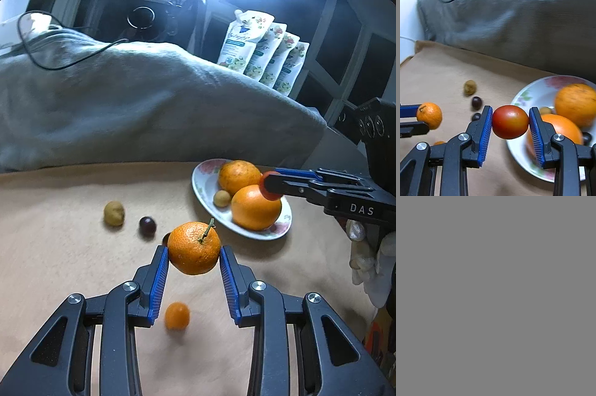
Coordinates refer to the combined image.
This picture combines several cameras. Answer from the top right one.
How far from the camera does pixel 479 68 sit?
1.071ft

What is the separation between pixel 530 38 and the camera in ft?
0.70

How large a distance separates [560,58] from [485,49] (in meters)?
0.16

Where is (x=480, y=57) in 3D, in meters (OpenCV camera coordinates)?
(-0.044, -0.099, 0.339)

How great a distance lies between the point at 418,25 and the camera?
414 millimetres

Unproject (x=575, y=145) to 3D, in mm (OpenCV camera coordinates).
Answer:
(45, 30, 72)

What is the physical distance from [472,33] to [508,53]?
95mm

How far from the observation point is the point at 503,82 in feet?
0.95

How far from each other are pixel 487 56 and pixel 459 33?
0.299ft

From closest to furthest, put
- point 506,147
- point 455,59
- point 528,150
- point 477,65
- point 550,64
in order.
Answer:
1. point 528,150
2. point 506,147
3. point 550,64
4. point 477,65
5. point 455,59

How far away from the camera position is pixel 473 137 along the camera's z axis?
0.283ft

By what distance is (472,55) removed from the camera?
35.4 centimetres

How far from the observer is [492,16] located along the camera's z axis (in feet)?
0.75

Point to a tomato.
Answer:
[509, 121]

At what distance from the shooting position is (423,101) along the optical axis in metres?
0.30

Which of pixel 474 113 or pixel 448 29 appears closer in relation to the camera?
pixel 474 113

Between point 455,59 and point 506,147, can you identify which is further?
point 455,59

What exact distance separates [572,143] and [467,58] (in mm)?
341
